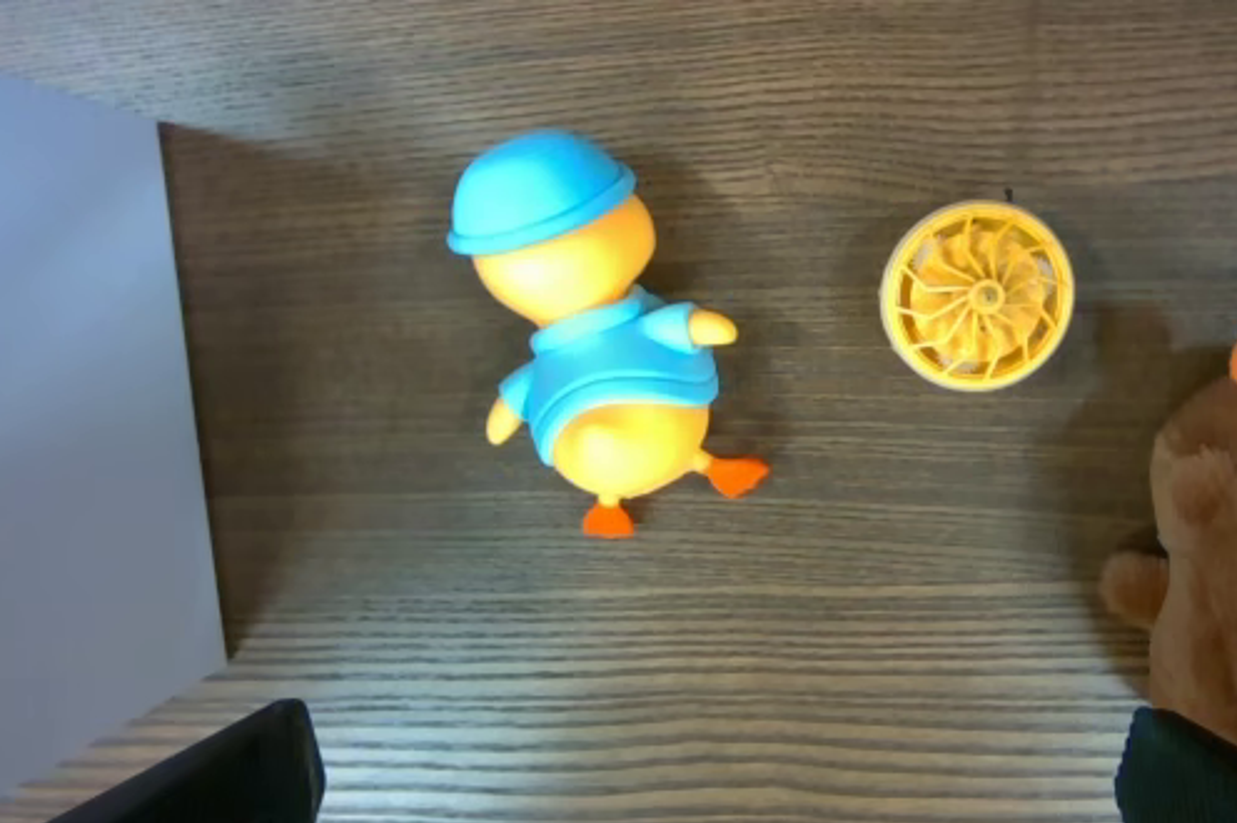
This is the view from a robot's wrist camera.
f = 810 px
Which side of the yellow toy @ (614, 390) is the midpoint between the yellow toy and the yellow disc, left or right?
right
Looking through the back of a transparency of this image, is the yellow toy on the left or right of the yellow disc?
right
